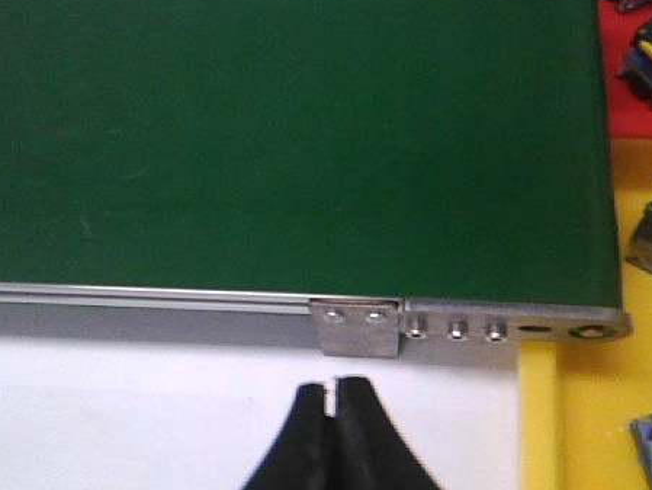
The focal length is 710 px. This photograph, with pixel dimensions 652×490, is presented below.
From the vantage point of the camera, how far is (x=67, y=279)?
0.27m

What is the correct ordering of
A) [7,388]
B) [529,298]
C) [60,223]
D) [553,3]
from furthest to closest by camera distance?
1. [7,388]
2. [553,3]
3. [60,223]
4. [529,298]

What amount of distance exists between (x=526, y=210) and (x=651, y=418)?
93mm

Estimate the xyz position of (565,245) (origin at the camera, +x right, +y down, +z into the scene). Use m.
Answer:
(0.086, 0.000, 0.258)

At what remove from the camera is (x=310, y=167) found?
10.97 inches

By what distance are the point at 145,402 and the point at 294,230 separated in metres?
0.11

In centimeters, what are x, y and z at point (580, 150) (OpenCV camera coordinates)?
(9.7, -3.6, 27.3)

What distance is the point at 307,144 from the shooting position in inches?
11.13

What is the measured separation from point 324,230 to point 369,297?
0.03 meters

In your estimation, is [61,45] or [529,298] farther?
[61,45]

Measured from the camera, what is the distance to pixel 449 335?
25.8 centimetres

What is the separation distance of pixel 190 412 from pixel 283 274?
92 millimetres

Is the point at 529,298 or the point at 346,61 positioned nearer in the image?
the point at 529,298

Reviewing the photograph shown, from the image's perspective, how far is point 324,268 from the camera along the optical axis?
26.2 cm

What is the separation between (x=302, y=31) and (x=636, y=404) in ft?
0.69

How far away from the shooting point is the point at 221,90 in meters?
0.29

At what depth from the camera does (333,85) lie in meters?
0.29

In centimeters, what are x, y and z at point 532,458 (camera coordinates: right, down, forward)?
(7.7, 8.0, 26.9)

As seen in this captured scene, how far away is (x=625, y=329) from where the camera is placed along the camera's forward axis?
0.827 feet

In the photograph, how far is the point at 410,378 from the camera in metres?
0.31

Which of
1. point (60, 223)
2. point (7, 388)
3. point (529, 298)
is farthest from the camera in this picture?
point (7, 388)

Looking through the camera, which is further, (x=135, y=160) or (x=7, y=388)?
(x=7, y=388)

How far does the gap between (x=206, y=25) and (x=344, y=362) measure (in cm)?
15.9
